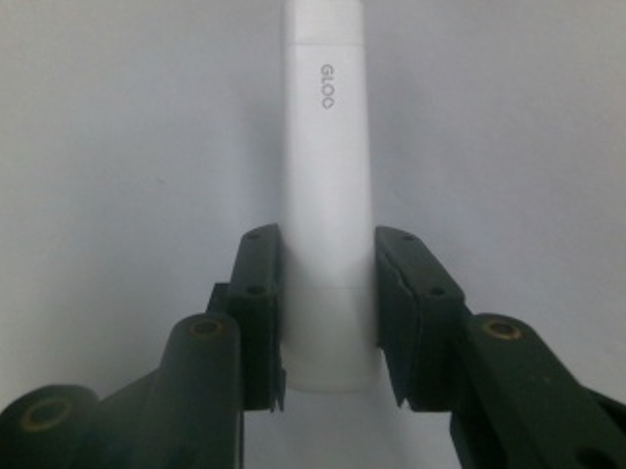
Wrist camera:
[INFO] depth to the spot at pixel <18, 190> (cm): 13.7
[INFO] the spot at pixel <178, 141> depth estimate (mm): 143
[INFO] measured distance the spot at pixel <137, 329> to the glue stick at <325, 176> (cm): 7.9
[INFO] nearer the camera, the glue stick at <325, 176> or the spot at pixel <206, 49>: glue stick at <325, 176>
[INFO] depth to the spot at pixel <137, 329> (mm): 128
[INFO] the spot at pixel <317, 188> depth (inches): 3.6
